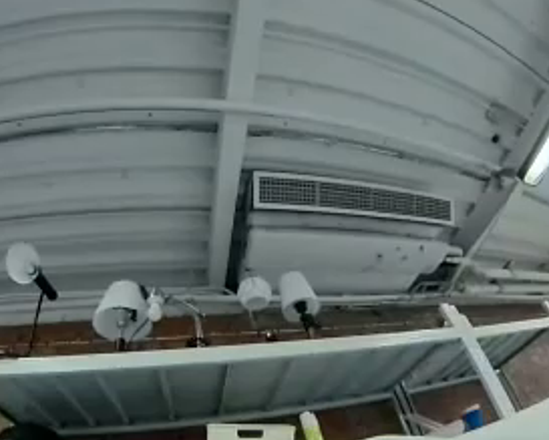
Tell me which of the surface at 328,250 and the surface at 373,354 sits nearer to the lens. the surface at 373,354
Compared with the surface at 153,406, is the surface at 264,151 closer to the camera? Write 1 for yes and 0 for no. 0
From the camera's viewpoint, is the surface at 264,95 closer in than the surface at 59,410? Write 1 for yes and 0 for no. 0
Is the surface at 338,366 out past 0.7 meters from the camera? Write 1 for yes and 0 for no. 1
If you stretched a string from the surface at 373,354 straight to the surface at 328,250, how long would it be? about 0.693 meters
